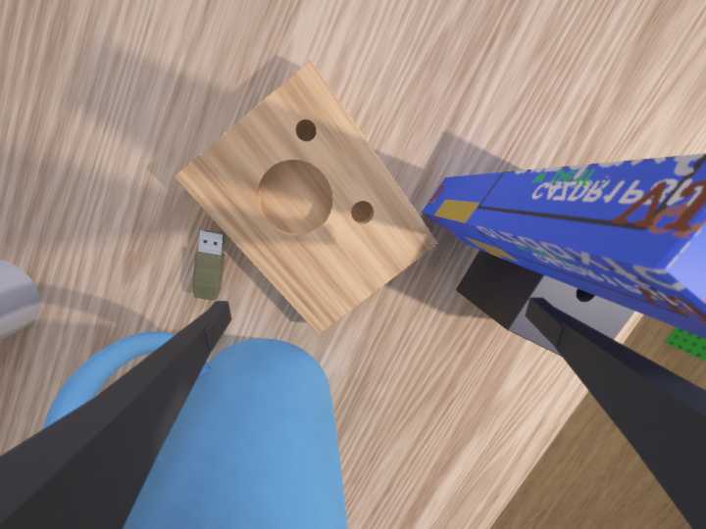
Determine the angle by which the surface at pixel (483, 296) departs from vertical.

about 0°

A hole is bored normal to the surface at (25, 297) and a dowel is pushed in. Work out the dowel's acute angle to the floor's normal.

about 86°

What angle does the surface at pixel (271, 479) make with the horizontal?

about 89°

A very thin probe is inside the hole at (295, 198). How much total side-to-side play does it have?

about 0.04 meters

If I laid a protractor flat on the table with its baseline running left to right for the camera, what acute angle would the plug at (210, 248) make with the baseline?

about 78°

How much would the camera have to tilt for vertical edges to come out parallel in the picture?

about 75°

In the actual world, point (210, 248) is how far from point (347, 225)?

about 0.08 meters

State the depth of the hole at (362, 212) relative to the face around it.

about 0.01 meters

